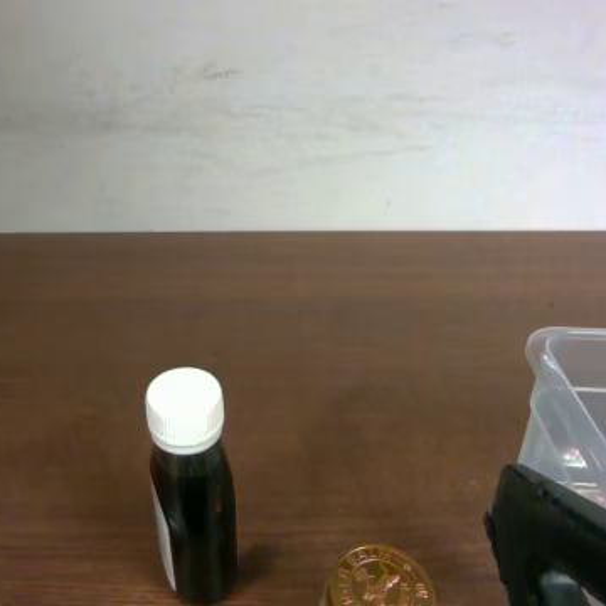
For alignment with the small gold-lidded jar, the direction of travel is right.
Counting only the direction the gripper points, the white cap is ahead of the jaw tips by 9.5 centimetres.
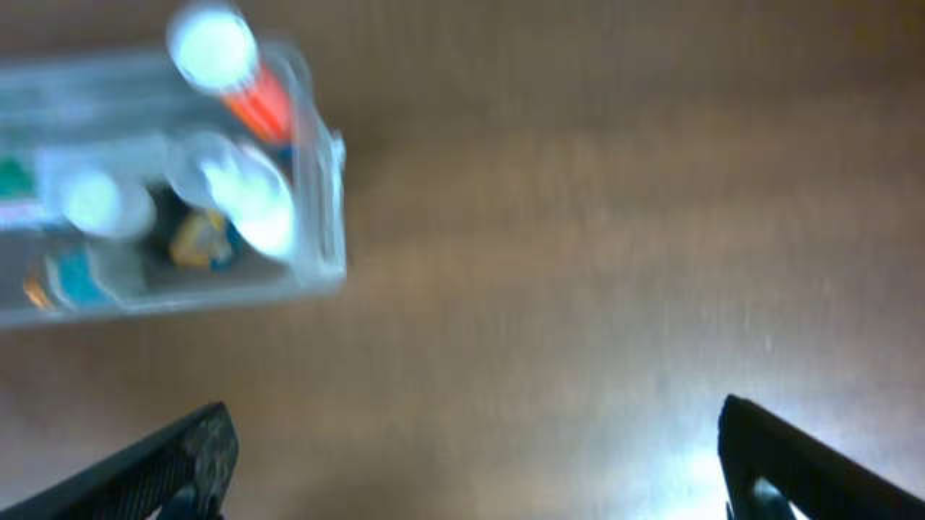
For alignment with the dark bottle at x=94, y=205, the direction of travel is left.
Counting only the direction the gripper points, the orange bottle at x=259, y=100 is ahead of the jaw tips by 16.1 centimetres.
